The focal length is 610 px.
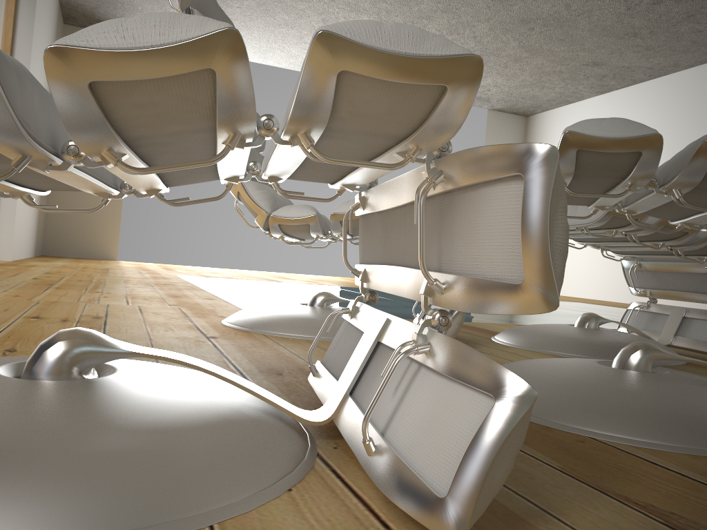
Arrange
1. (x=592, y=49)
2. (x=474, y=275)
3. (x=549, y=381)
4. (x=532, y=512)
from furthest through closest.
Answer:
(x=592, y=49)
(x=549, y=381)
(x=532, y=512)
(x=474, y=275)

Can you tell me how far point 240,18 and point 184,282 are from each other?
335 cm

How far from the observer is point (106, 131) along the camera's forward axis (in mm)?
435

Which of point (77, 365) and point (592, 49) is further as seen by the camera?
point (592, 49)

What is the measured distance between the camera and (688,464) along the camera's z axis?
715mm

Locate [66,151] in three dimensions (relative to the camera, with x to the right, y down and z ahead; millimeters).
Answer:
(-232, -77, 495)

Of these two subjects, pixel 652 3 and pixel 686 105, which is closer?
pixel 652 3

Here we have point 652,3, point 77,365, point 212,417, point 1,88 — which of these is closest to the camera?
point 1,88

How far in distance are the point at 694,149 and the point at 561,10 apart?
4898mm

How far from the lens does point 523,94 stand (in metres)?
7.58

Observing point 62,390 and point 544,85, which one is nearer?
point 62,390

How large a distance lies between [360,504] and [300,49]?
6.57 meters

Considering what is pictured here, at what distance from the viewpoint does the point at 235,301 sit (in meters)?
2.49

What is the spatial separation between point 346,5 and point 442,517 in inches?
216

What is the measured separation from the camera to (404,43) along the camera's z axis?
1.41ft

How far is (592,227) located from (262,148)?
1079mm

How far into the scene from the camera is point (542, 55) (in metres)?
6.21

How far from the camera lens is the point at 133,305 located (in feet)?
6.60

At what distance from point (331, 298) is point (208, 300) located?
0.85 metres

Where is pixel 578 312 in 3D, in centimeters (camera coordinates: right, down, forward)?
(146, 42, 395)

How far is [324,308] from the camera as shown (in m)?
1.74

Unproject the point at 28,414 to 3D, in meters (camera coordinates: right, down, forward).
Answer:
(-0.27, 0.14, 0.50)

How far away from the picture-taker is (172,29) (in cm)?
40
